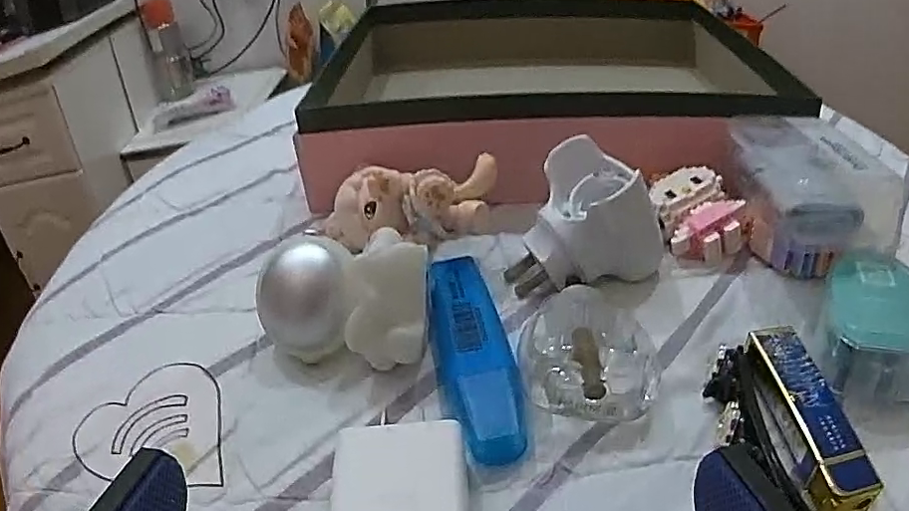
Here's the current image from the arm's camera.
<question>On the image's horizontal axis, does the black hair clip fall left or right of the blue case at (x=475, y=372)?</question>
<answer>right</answer>
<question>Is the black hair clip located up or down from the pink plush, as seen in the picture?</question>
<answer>down</answer>
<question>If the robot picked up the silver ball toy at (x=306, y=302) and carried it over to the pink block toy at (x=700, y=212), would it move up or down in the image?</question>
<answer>up</answer>
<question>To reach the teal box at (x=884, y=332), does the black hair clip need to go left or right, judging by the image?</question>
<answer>right</answer>
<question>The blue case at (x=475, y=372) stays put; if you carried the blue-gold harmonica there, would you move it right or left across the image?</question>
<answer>left</answer>
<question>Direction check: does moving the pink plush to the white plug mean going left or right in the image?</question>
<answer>right</answer>
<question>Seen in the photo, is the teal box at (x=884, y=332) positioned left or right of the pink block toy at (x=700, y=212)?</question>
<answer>right</answer>
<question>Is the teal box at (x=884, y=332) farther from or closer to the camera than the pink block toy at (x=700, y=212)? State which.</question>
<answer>closer</answer>
